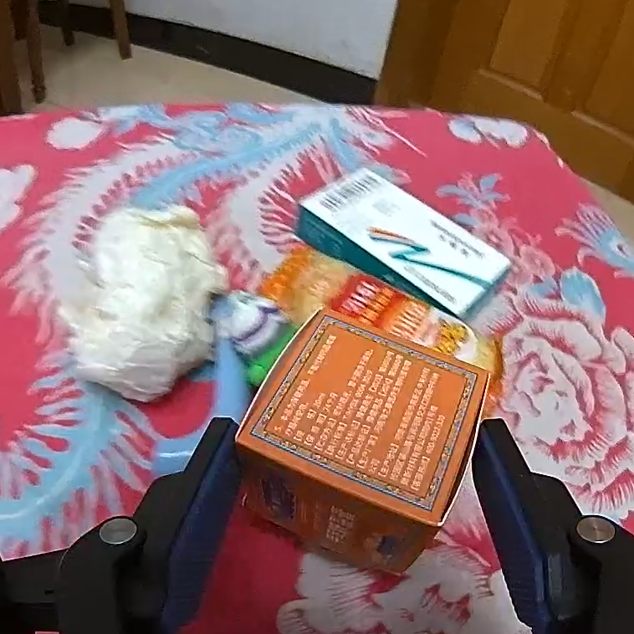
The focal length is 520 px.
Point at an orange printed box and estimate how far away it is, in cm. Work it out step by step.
Position in the image: (357, 435)
Opposite edges: (253, 401), (459, 482)
Apparent span = √((459 − 253)² + (482 − 401)²) = 221 px
Actual span ≈ 4.9 cm
Distance = focal length × actual span ÷ apparent span = 520 × 4.9 ÷ 221 = 11.5 cm
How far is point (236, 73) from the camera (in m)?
1.544
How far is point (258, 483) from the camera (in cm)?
11.7
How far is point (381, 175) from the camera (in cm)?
29.4
